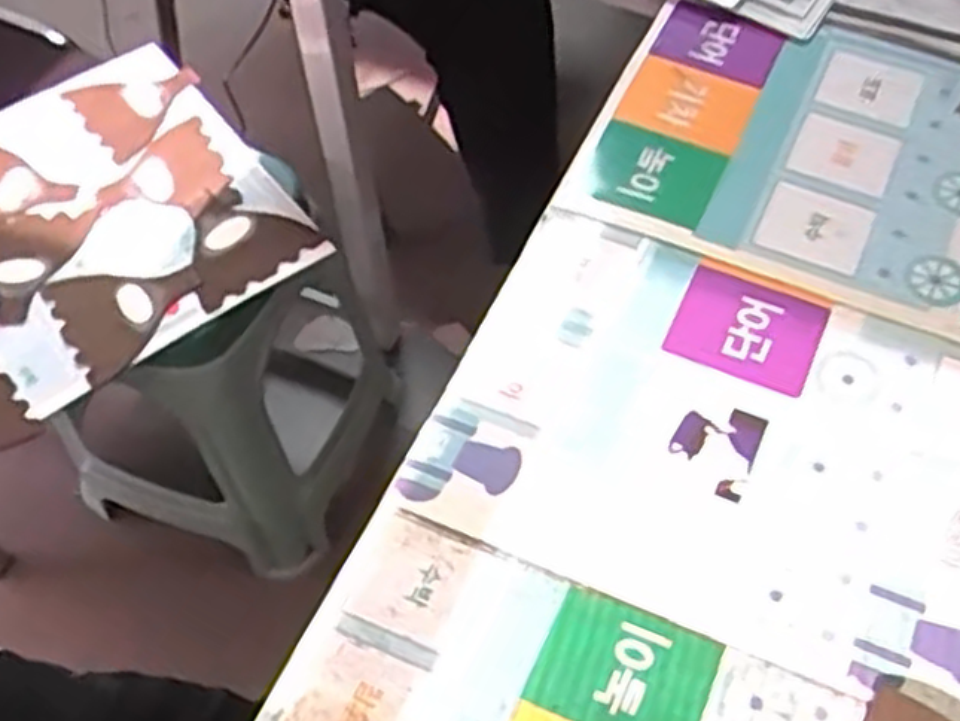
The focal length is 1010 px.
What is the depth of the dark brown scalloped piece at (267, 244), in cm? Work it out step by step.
Edges: (202, 307), (310, 219)
Real size ≈ 14.3 cm
Size in pixels = √((310 − 202)² + (307 − 219)²) = 139 px
Depth = focal length × real size / size in pixels = 1010 × 14.3 / 139 = 103.9 cm
